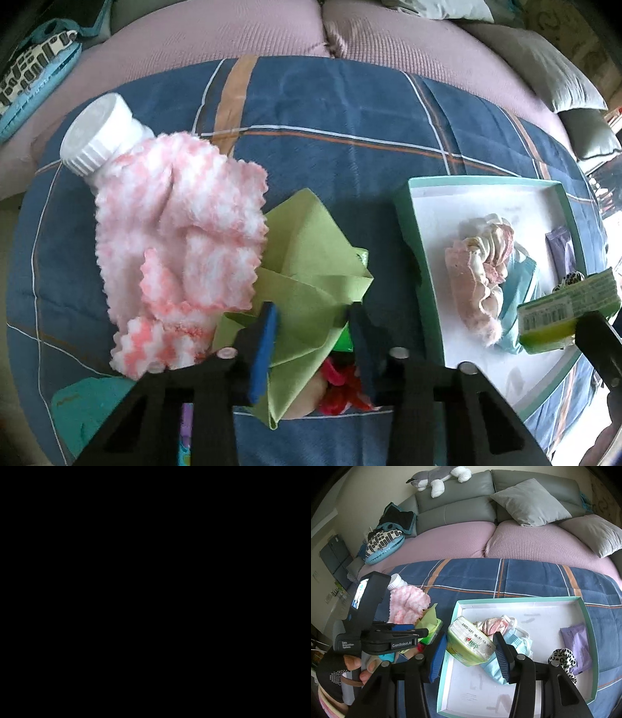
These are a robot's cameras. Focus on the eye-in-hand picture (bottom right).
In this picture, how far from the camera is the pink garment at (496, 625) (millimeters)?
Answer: 201mm
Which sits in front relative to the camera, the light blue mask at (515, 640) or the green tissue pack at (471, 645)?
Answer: the green tissue pack
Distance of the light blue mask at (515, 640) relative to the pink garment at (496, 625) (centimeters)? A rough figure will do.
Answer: 4cm
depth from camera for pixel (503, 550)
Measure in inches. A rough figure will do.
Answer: 16in
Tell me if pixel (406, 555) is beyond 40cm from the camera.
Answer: yes
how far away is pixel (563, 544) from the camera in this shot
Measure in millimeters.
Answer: 348mm
